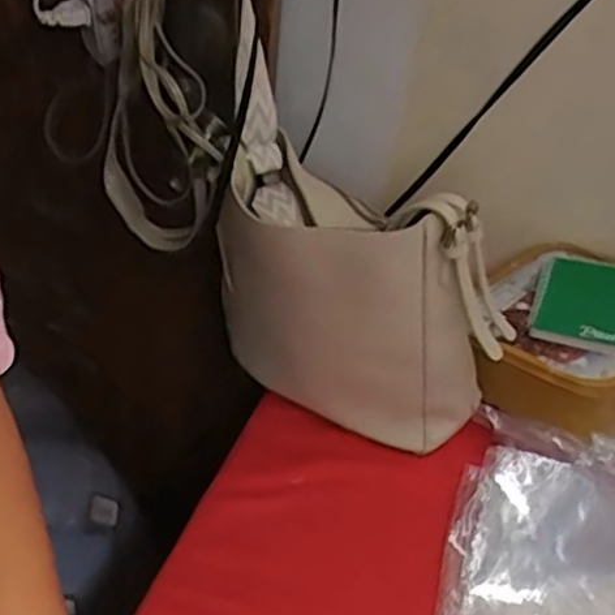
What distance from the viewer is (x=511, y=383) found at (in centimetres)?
68.2

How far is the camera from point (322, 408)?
690 mm

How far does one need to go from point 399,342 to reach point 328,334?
0.186 ft

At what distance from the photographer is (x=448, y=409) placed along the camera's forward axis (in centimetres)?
67.9

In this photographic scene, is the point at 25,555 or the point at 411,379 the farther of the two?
the point at 411,379

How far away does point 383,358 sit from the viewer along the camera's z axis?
0.62 m

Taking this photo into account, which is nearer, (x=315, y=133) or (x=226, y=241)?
(x=226, y=241)

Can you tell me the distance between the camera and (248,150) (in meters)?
0.70

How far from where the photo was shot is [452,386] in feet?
2.19

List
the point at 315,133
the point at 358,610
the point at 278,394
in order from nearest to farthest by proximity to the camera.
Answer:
the point at 358,610, the point at 278,394, the point at 315,133

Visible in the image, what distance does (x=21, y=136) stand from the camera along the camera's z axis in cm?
84.1

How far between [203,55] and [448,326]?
1.003 ft

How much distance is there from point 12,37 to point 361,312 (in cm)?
44.6

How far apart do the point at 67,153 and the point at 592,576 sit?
59.3cm

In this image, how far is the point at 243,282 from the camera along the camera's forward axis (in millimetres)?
668

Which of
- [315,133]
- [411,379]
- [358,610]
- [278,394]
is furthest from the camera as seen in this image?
[315,133]

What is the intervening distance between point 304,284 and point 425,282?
0.09 metres

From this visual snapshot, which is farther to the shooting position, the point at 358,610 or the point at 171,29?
the point at 171,29

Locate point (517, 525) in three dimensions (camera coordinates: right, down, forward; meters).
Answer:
(0.158, 0.164, 0.603)

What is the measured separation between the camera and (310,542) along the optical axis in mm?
609

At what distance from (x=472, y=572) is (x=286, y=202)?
0.33 m

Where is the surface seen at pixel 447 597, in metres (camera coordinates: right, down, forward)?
(0.101, 0.208, 0.571)

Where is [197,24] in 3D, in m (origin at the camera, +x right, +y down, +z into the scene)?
(-0.091, -0.234, 0.685)
